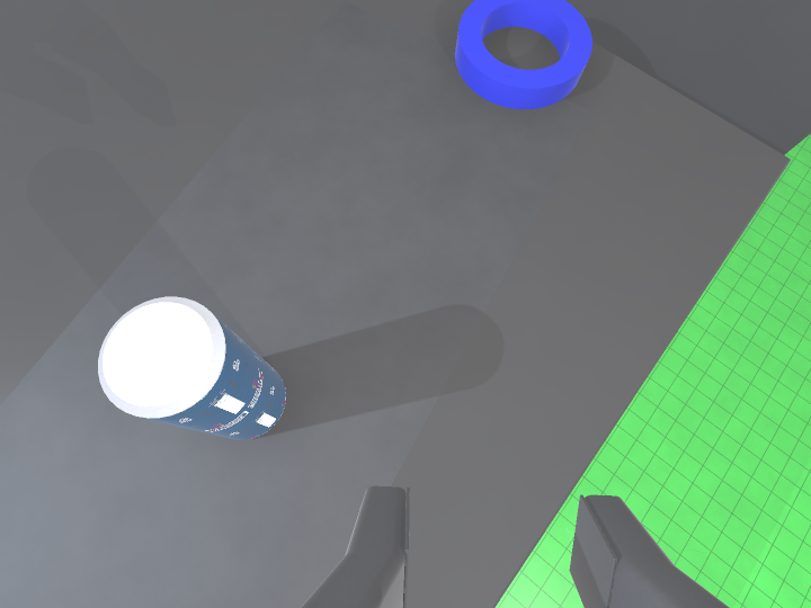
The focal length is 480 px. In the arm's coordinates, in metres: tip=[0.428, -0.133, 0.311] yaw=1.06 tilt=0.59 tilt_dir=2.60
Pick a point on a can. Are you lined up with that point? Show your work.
Can: pixel (188, 372)
Where the gripper would land: (426, 494)
Error right in the image: about -0.108 m
Error up in the image: about 0.048 m
Image right, in the arm's axes = (cos(yaw), sin(yaw)) = (cos(1.06), sin(1.06)) = (0.489, 0.872)
Image up, in the arm's axes = (-sin(yaw), cos(yaw)) = (-0.872, 0.489)
Move = error right * image right + error up * image up = -0.108 * (0.489, 0.872) + 0.048 * (-0.872, 0.489) = (-0.095, -0.071) m
Target = tip + move = (0.428, -0.133) + (-0.095, -0.071) = (0.333, -0.204) m
Length of the move = sqrt((-0.095)^2 + (-0.071)^2) = 0.119 m
Lined up (within 0.02 m)? 0.119 >= 0.02, so no
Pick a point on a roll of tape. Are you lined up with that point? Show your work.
Roll of tape: pixel (514, 81)
Where the gripper would land: (426, 494)
Error right in the image: about 0.064 m
Error up in the image: about 0.319 m
Image right, in the arm's axes = (cos(yaw), sin(yaw)) = (cos(1.06), sin(1.06)) = (0.489, 0.872)
Image up, in the arm's axes = (-sin(yaw), cos(yaw)) = (-0.872, 0.489)
Move = error right * image right + error up * image up = 0.064 * (0.489, 0.872) + 0.319 * (-0.872, 0.489) = (-0.247, 0.212) m
Target = tip + move = (0.428, -0.133) + (-0.247, 0.212) = (0.181, 0.079) m
Length of the move = sqrt((-0.247)^2 + 0.212^2) = 0.326 m
Lined up (within 0.02 m)? 0.326 >= 0.02, so no
